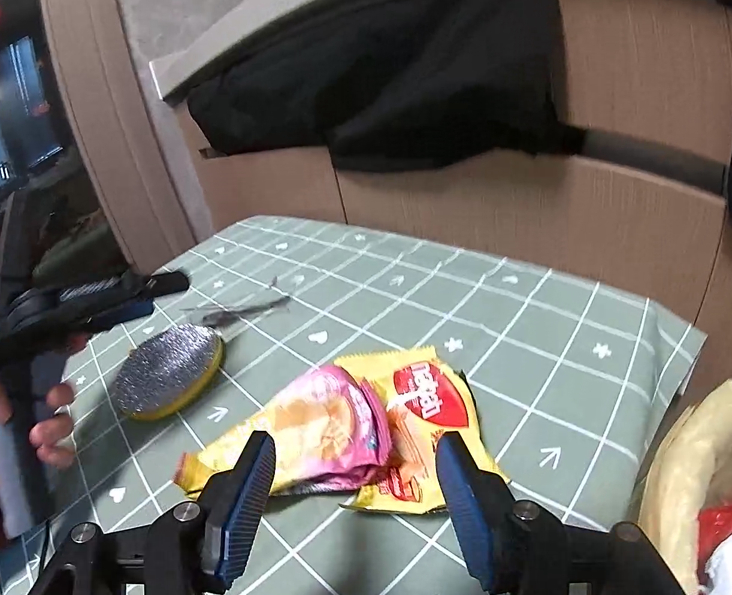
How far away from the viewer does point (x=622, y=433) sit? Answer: Point (x=622, y=433) has a depth from the camera of 6.4 inches.
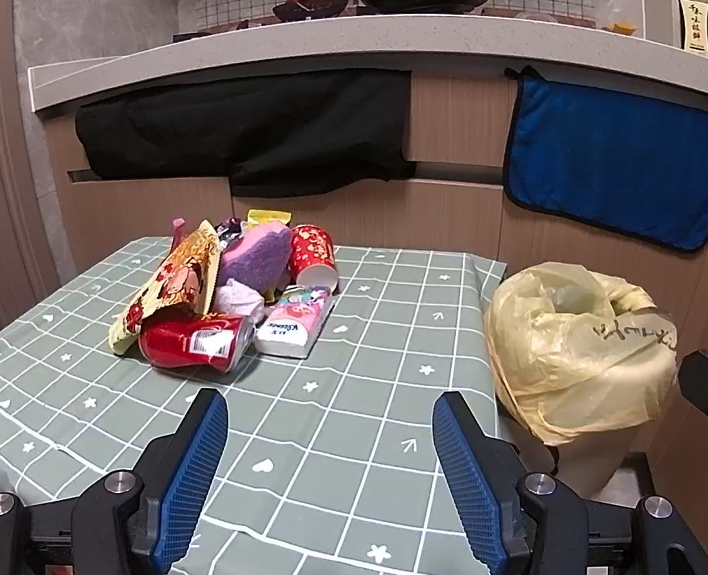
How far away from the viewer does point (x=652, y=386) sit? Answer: Point (x=652, y=386) has a depth from the camera of 13.4 inches.
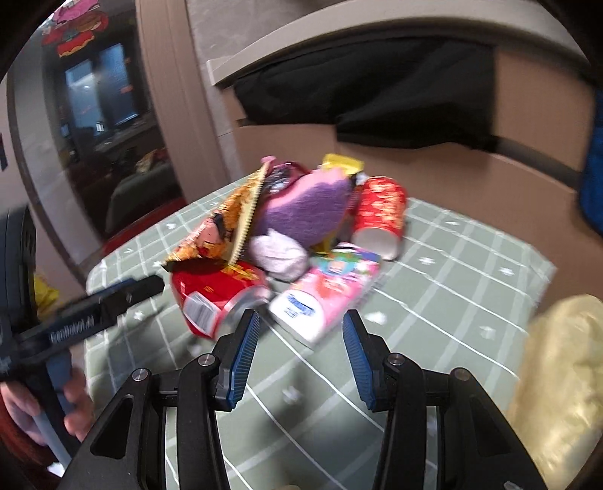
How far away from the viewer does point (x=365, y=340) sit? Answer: Point (x=365, y=340) has a depth from the camera of 3.5 inches.
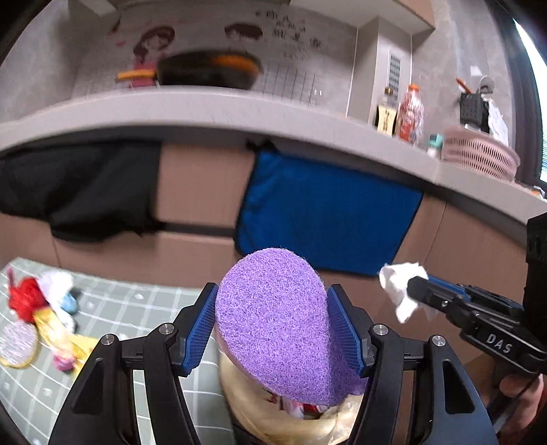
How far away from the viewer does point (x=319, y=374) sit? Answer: Point (x=319, y=374) has a depth from the camera of 3.3 inches.
